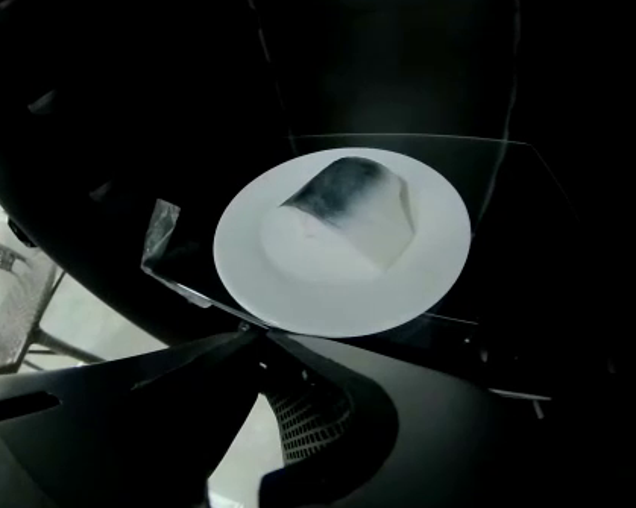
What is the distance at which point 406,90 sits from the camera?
0.679ft

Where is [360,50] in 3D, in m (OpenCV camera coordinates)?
(0.055, -0.204, 0.187)

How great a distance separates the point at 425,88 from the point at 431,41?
0.048 meters

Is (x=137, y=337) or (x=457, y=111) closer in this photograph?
(x=457, y=111)

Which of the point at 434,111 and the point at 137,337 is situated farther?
the point at 137,337

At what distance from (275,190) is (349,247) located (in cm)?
7.1

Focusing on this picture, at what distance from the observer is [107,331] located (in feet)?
1.985

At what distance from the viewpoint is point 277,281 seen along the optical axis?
0.424ft

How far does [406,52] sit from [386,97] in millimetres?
52

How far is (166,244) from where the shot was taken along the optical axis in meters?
0.157

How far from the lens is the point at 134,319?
156 mm

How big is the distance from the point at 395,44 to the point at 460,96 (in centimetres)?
8.3

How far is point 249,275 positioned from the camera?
0.129m

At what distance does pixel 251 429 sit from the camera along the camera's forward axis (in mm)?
429

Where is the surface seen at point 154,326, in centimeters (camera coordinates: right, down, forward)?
(-14.7, 7.3, 17.7)

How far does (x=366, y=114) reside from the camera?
24.1 centimetres

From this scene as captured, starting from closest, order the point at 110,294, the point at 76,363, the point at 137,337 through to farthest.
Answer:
the point at 110,294 → the point at 76,363 → the point at 137,337

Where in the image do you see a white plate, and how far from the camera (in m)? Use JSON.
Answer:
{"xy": [351, 243], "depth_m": 0.129}
